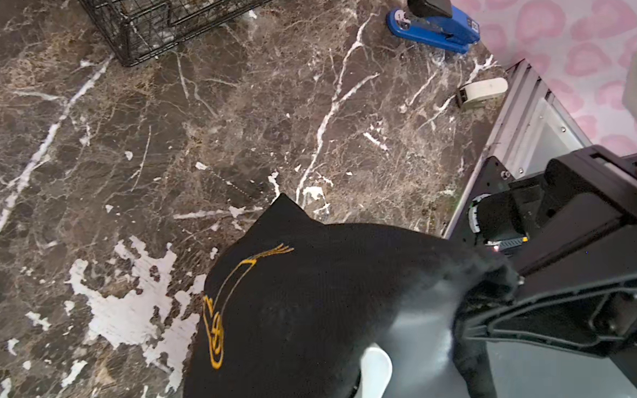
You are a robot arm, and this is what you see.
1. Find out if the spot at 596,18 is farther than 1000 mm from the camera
nope
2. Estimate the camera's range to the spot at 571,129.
712 mm, roughly.
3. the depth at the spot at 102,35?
I'd estimate 364 mm.
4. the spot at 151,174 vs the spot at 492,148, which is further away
The more distant is the spot at 492,148.
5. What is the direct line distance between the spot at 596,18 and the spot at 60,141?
Approximately 742 mm.
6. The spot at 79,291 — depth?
305 mm from the camera.
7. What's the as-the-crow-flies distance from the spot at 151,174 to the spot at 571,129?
Estimated: 735 mm.
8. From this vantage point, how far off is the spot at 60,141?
325 mm, roughly.
